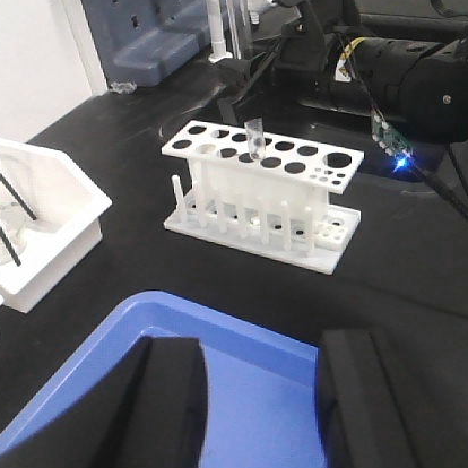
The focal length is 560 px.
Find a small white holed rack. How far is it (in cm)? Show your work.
Location: (266, 207)
Edges: (246, 251), (272, 133)
Size in the image = sqrt((272 - 246)^2 + (251 - 133)^2) = 121 px
Actual size ≈ 13.7 cm
Distance = focal length * actual size / size in the image = 560 * 13.7 / 121 = 63.4 cm
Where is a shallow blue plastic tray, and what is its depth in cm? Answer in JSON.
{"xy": [263, 461], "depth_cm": 43.9}
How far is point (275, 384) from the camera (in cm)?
49.2
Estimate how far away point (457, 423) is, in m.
0.458
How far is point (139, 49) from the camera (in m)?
0.963
